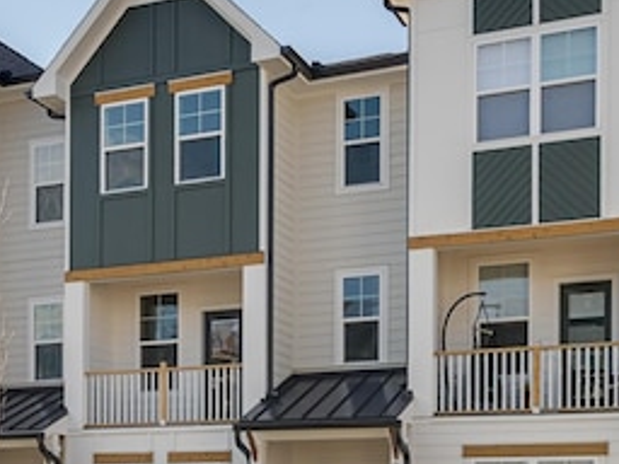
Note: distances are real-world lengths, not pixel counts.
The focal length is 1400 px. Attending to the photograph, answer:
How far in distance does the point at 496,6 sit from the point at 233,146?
4.83 m

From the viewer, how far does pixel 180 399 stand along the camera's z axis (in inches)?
913

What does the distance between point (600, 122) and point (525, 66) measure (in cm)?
144

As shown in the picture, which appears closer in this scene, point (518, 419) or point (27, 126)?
point (518, 419)

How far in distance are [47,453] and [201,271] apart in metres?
3.98

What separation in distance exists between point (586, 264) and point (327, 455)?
5209mm

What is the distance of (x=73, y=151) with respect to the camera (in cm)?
2417

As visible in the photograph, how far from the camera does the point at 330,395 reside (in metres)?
22.0

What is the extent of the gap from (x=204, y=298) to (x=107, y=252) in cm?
196

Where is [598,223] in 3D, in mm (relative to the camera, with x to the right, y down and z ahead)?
(4067, -119, 20249)

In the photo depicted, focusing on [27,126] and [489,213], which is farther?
[27,126]

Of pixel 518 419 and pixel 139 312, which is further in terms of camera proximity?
pixel 139 312

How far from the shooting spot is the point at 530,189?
815 inches

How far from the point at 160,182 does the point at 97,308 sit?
2.61 meters

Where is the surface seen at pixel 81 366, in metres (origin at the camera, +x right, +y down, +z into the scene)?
(-3.91, 2.30, 23.72)

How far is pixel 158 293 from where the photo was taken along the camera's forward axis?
81.4 ft

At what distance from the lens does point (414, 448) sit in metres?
21.0

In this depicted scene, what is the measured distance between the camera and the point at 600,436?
1989 centimetres

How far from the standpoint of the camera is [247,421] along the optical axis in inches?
839

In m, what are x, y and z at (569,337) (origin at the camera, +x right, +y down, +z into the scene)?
(3.97, 1.62, 21.95)

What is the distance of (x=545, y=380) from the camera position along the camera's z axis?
2063cm
